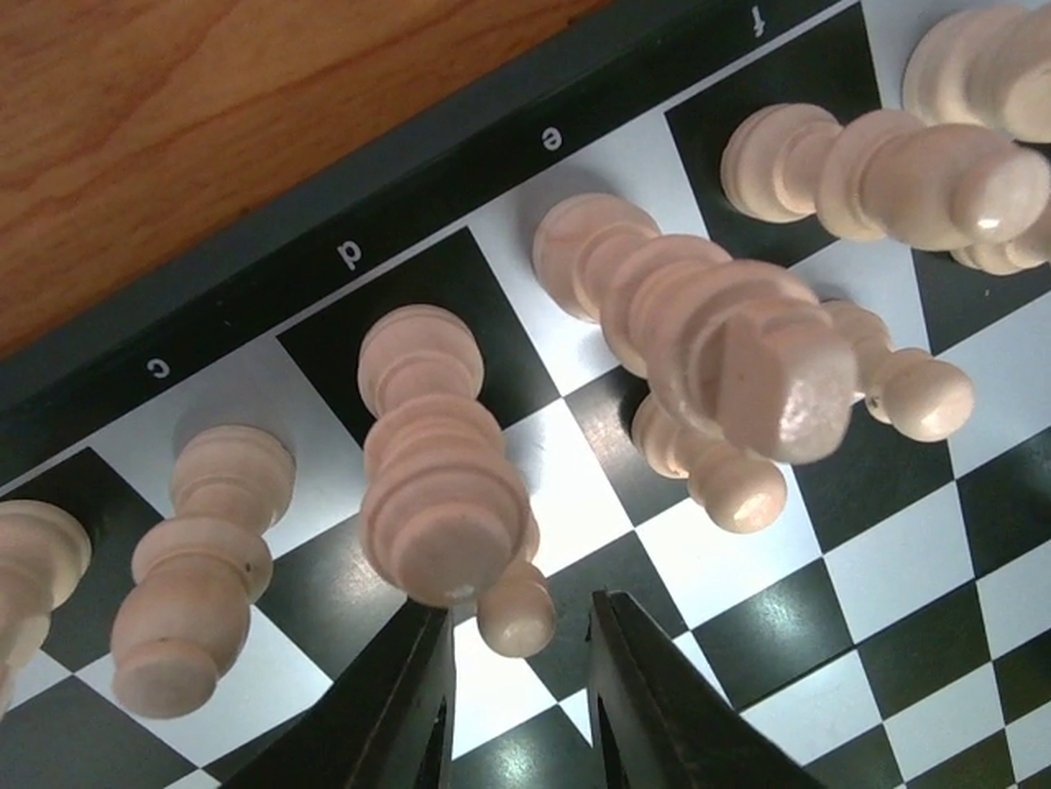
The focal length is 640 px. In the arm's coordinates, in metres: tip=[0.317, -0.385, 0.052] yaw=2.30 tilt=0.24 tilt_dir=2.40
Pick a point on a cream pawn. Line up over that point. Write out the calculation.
Cream pawn: at (521, 610)
Spot straight below the gripper: (496, 545)
Offset right in the picture ≈ -0.003 m
Offset up in the picture ≈ 0.016 m (measured in the arm's xy plane; from this camera angle, the point appears below the landing spot)
Picture right, in the arm's axes = (cos(yaw), sin(yaw)) = (cos(2.30), sin(2.30)) = (-0.666, 0.746)
Picture up, in the arm's axes = (-sin(yaw), cos(yaw)) = (-0.746, -0.666)
Move = offset right × picture right + offset up × picture up = -0.003 × (-0.666, 0.746) + 0.016 × (-0.746, -0.666) = (-0.010, -0.013) m
Target = tip + move = (0.317, -0.385) + (-0.010, -0.013) = (0.307, -0.398) m
Distance to move = √((-0.010)² + (-0.013)²) = 0.016 m
Lined up before moving (within 0.02 m)? 0.016 < 0.02, so yes
